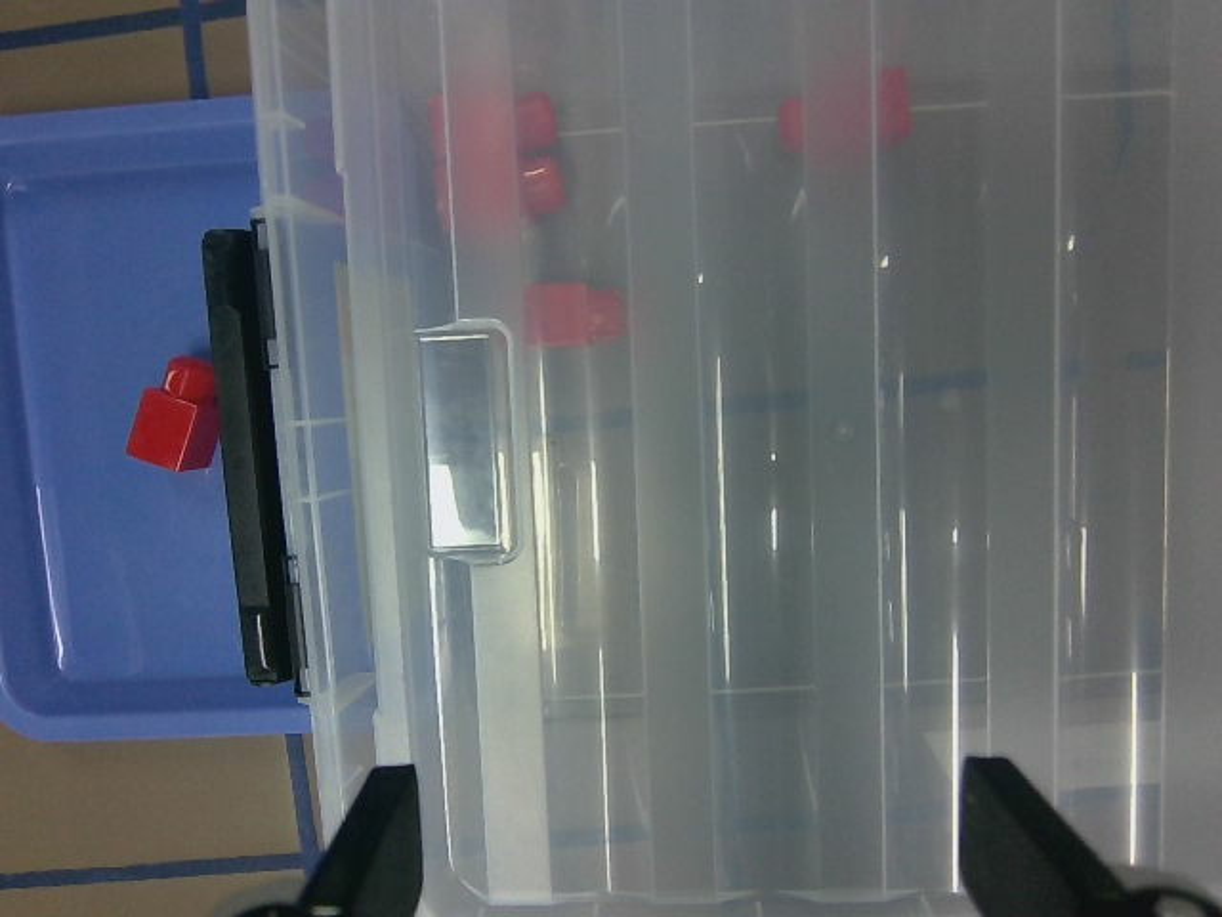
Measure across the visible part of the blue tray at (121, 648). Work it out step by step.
Physical size: about 33.4 cm
Edge pixels: (118, 110), (154, 735)
Size in the image = sqrt((154 - 118)^2 + (735 - 110)^2) = 626 px
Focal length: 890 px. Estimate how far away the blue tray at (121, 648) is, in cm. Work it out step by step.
Depth = focal length * physical size / size in the image = 890 * 33.4 / 626 = 47.5 cm
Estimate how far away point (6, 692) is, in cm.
48.1
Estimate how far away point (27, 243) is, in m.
0.484
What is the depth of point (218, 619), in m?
0.499
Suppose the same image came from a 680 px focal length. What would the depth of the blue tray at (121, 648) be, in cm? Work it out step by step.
Depth = focal length * physical size / size in the image = 680 * 33.4 / 626 = 36.3 cm
